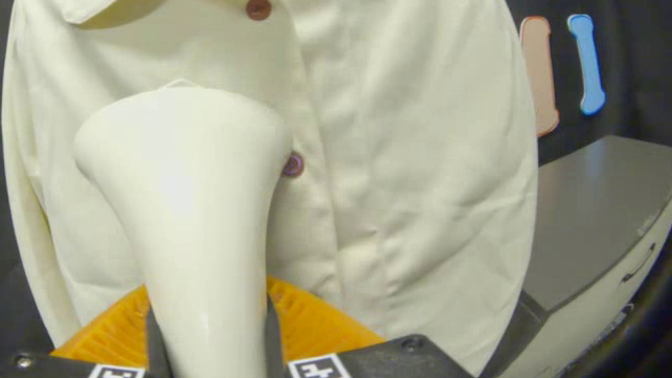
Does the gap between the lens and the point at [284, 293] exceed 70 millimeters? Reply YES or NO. YES
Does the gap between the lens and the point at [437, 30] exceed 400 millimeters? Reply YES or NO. NO
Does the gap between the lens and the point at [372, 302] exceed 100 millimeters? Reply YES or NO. YES
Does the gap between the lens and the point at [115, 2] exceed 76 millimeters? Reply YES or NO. YES
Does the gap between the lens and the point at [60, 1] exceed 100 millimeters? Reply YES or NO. YES
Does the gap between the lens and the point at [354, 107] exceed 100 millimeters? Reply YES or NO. YES
